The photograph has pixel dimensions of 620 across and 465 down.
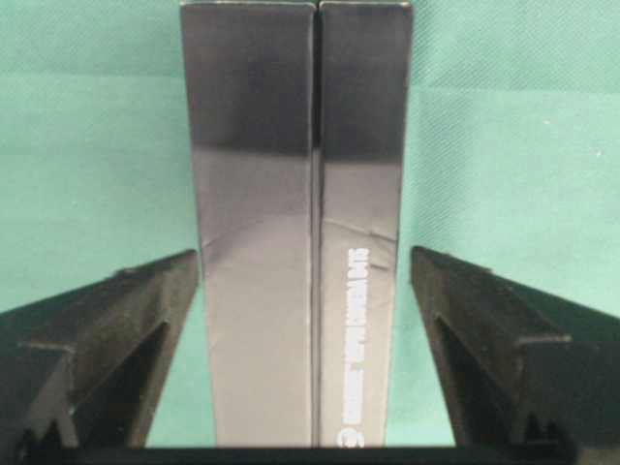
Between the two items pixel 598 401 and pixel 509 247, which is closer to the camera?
pixel 598 401

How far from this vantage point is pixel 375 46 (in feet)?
0.463

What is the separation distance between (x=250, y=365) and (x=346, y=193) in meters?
0.061

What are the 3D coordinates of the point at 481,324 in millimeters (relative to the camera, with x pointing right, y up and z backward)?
(32, -15, -114)

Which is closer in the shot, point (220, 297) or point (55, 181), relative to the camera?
point (220, 297)

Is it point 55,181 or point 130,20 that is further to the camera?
point 55,181

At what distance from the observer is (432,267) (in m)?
0.143

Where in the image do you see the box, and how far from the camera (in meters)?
(295, 223), 0.162 meters

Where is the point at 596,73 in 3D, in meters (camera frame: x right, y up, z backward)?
(0.107, 0.062, -0.232)

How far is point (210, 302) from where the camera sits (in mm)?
175

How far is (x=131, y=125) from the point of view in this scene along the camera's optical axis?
25.0 cm

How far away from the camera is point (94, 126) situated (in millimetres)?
252

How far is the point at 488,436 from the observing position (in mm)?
116

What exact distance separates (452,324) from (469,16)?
0.139 metres

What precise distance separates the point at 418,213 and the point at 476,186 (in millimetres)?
25

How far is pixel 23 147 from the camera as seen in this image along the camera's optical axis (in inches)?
10.10

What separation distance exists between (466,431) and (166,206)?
0.173 meters

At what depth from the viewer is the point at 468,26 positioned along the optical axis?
0.228m
